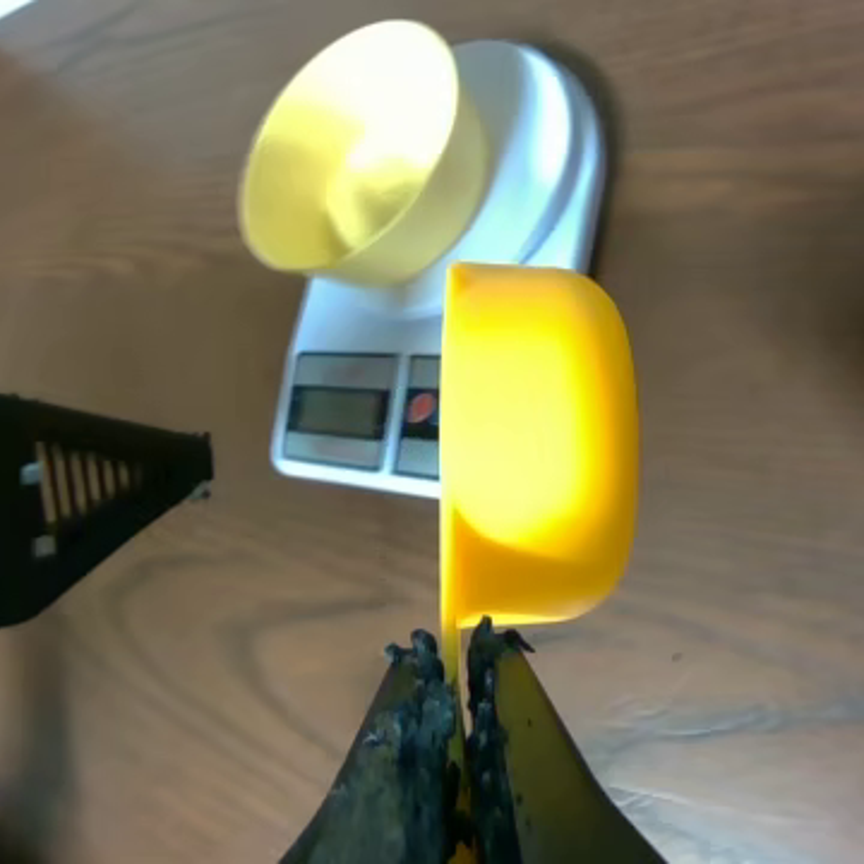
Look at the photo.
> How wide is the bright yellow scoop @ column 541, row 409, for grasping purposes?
2.6 cm
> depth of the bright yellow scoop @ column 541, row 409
9.9 cm
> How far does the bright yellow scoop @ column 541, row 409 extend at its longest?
4.8 cm
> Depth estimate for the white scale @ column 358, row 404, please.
37.3 cm
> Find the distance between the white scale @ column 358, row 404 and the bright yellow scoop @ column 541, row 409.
27.9 cm
